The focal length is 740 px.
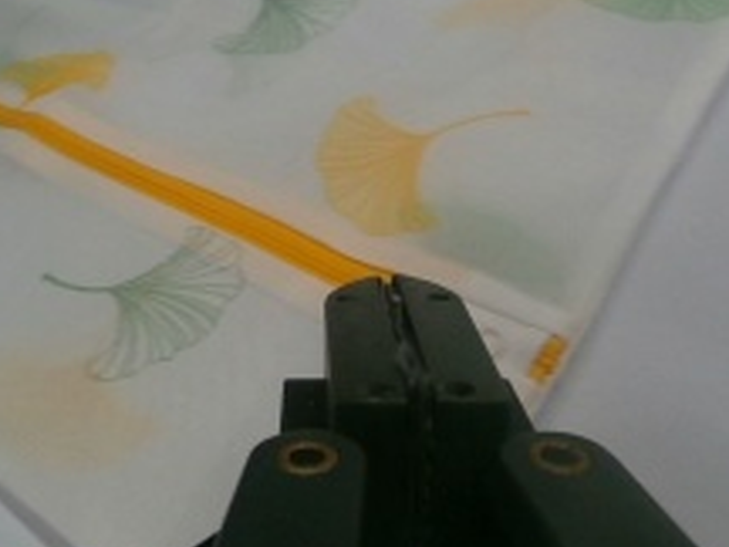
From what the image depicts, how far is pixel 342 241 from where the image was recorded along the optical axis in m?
0.197

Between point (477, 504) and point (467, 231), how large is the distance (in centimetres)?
12.7

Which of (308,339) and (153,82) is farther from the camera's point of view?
(153,82)

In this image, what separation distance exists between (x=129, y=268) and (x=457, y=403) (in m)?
0.151

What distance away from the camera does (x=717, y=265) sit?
0.588ft

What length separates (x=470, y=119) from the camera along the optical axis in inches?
8.64

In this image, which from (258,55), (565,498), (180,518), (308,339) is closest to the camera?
(565,498)

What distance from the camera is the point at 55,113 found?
0.835 feet

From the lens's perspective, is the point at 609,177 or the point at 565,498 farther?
the point at 609,177

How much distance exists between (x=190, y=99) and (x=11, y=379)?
0.111m

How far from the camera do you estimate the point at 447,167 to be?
20.9 centimetres

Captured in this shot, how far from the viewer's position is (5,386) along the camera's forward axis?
0.606ft

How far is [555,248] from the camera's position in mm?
187

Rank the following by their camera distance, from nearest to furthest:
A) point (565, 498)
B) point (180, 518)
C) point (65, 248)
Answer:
point (565, 498)
point (180, 518)
point (65, 248)

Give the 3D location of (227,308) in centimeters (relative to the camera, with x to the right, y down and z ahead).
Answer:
(-3.6, 0.9, 18.9)

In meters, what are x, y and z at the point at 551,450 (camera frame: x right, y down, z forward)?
(0.017, 0.017, 0.069)

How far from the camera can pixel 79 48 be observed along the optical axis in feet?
0.918

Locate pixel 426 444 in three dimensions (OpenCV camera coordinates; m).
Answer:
(0.006, 0.017, 0.073)

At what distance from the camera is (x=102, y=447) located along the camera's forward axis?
170 mm

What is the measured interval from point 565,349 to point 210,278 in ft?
0.302

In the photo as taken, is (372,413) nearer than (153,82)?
Yes

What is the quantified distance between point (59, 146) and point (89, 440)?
0.115 meters

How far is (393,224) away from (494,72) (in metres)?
0.068
